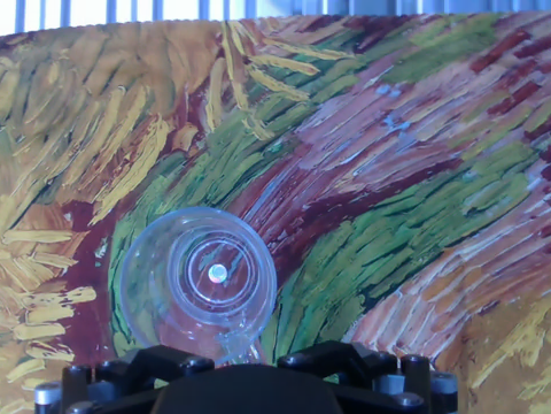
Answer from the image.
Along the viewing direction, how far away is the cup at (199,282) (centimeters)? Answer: The cup at (199,282) sits about 42.0 cm away.
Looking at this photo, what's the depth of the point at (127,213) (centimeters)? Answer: About 42.2 cm from the camera.
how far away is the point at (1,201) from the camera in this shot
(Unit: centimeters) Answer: The camera is 42.2 cm from the point at (1,201).
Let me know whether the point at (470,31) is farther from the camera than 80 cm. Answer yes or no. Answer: No.
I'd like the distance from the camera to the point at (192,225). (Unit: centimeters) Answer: About 41.9 cm from the camera.
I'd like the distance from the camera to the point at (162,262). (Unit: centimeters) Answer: That's 41.7 cm.
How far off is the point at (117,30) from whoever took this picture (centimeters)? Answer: Roughly 43.2 cm from the viewpoint.
